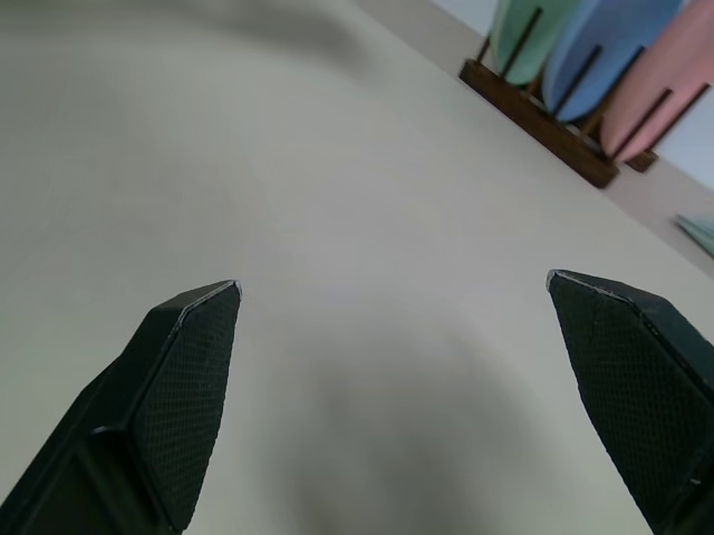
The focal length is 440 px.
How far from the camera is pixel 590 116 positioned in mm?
440

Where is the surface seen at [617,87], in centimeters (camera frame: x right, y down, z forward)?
(25.2, -17.1, 41.1)

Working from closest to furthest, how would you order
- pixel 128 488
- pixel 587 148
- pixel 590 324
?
pixel 128 488, pixel 590 324, pixel 587 148

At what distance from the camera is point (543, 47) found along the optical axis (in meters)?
0.442

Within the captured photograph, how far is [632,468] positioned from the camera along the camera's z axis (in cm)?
7.2

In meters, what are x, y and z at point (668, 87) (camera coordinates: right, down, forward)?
(0.284, -0.161, 0.389)

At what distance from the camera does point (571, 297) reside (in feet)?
0.303

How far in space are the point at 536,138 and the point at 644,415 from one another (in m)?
0.458

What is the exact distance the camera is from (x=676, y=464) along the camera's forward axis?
0.063 meters

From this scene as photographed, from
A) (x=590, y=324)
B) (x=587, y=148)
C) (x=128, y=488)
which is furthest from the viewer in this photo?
(x=587, y=148)

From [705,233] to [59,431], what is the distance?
1.667 ft

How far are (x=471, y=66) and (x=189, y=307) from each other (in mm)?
532

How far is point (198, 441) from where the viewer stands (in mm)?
76

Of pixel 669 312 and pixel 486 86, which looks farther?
pixel 486 86

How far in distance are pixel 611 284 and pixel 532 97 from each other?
46.0 centimetres

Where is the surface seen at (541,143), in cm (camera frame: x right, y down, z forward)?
(20.3, -13.3, 46.7)

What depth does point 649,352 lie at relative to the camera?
6.8cm

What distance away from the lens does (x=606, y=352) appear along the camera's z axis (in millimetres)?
80

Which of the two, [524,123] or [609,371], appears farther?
[524,123]

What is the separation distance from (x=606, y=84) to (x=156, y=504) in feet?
1.638

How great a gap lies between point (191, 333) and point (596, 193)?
17.56 inches

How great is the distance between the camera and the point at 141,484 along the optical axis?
0.199ft
